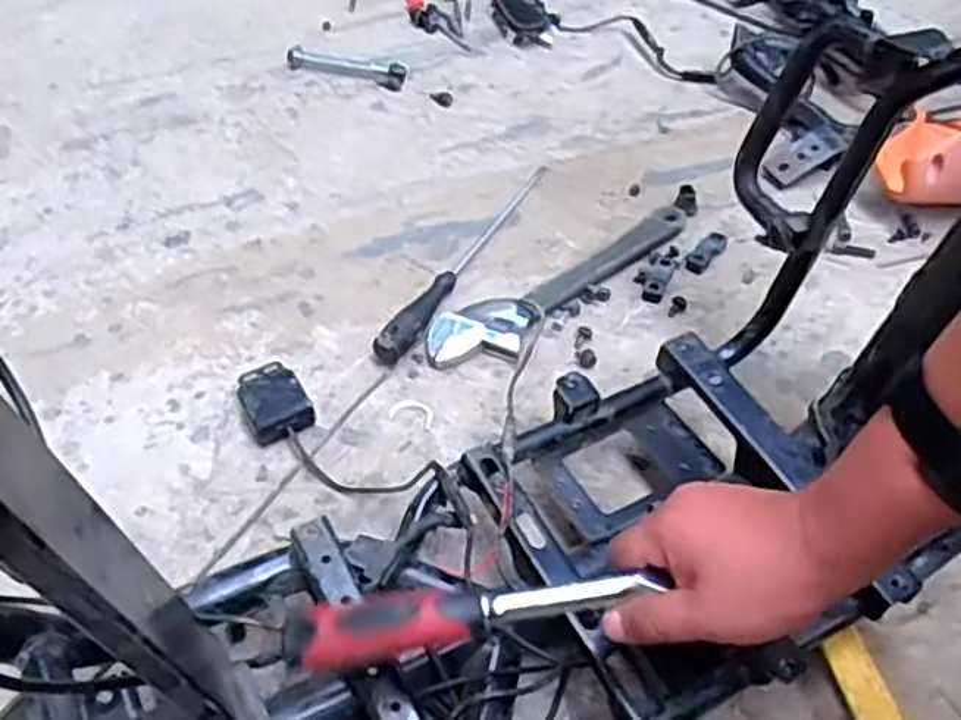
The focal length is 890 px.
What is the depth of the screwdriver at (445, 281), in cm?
82.9
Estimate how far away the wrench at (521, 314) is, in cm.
80.3
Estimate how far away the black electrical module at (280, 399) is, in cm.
71.3
